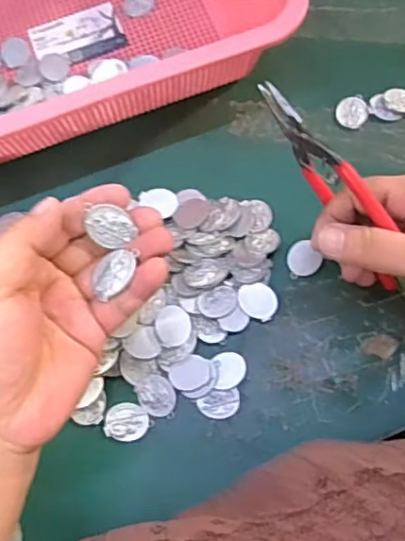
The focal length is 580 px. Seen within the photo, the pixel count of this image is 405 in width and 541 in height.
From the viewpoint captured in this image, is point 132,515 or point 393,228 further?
point 132,515

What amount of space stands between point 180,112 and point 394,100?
0.153 metres

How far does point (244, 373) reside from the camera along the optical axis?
0.351 metres

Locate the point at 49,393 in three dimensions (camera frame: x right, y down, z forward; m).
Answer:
(-0.065, 0.052, 0.249)

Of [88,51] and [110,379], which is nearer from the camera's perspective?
[110,379]

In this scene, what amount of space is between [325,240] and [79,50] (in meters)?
0.254

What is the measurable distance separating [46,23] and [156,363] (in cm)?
27.6

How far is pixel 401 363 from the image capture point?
0.351m

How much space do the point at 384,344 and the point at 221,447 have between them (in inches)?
4.62

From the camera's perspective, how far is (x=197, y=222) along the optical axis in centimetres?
37.7

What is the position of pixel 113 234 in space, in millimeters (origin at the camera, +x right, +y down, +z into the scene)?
(-43, -18, 281)

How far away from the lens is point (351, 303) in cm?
36.5

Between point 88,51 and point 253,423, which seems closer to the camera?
point 253,423

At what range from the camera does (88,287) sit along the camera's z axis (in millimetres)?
279

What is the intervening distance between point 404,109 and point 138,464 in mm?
296

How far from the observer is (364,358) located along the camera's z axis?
35.3 centimetres

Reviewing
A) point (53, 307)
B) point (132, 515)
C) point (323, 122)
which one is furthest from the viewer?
point (323, 122)

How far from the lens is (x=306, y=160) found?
0.322m

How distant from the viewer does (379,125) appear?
0.402 m

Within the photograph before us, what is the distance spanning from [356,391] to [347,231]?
10.7 centimetres

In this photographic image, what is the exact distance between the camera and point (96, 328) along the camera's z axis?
276mm

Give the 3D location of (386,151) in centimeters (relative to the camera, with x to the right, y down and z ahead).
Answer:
(12.9, -8.4, 39.6)

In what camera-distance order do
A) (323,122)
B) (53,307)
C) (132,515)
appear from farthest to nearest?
(323,122)
(132,515)
(53,307)
